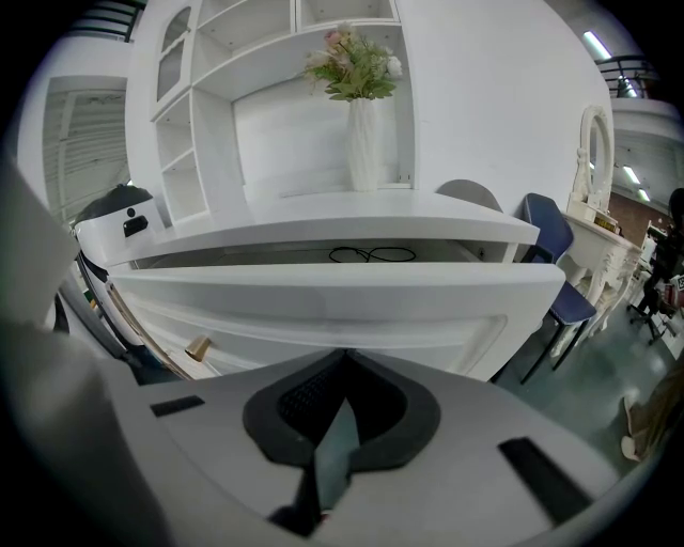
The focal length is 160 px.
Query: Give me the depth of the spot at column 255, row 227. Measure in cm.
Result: 10.9cm
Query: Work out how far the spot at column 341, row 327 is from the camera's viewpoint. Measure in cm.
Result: 10.6cm
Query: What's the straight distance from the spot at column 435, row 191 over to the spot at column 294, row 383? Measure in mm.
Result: 763mm
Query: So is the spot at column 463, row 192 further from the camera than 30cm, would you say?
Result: Yes
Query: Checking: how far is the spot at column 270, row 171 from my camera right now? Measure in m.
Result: 0.603m
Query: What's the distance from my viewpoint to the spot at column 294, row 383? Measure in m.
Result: 0.065m
